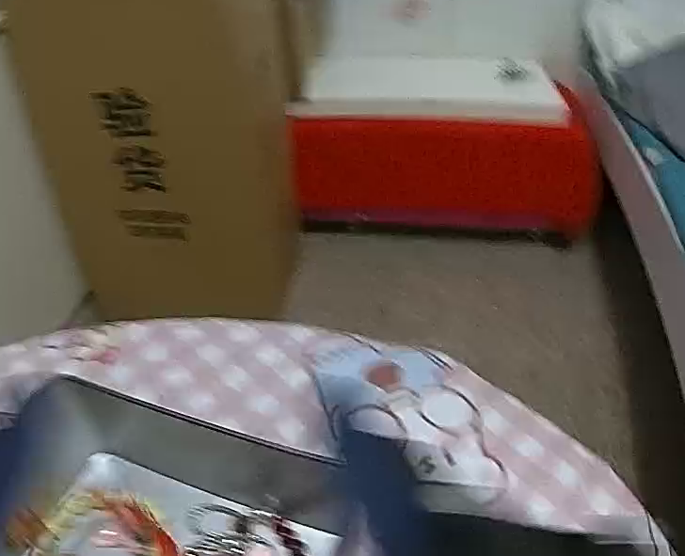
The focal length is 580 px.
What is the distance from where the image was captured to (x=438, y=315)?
1337 millimetres

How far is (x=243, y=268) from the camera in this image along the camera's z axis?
1.183 metres

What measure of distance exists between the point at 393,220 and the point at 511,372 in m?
0.496

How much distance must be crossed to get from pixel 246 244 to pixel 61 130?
1.402 feet

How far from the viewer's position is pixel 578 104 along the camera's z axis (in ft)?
4.721

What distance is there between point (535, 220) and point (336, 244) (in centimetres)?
52.8

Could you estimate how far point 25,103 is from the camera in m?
0.955

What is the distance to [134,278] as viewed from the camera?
4.007 ft

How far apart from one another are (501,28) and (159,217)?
1.042m

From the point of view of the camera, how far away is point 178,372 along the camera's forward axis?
0.314 metres

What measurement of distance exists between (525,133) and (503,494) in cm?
114.8

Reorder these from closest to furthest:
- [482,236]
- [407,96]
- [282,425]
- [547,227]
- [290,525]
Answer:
[290,525] → [282,425] → [407,96] → [547,227] → [482,236]

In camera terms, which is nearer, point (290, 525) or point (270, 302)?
point (290, 525)

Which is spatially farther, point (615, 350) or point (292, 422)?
point (615, 350)

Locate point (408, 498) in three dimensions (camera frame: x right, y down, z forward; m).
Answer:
(0.013, 0.037, 0.095)

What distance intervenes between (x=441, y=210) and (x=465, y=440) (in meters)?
1.195

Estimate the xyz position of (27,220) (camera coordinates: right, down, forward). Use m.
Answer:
(-0.620, -0.112, 1.031)

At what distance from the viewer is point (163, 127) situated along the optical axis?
973 millimetres

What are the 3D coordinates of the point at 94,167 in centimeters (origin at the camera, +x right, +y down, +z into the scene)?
(-47.5, -21.5, 103.9)

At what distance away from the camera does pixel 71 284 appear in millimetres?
1225

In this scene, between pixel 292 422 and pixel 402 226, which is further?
pixel 402 226

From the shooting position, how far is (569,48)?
1449mm

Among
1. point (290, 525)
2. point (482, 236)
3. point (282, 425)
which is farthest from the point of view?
point (482, 236)
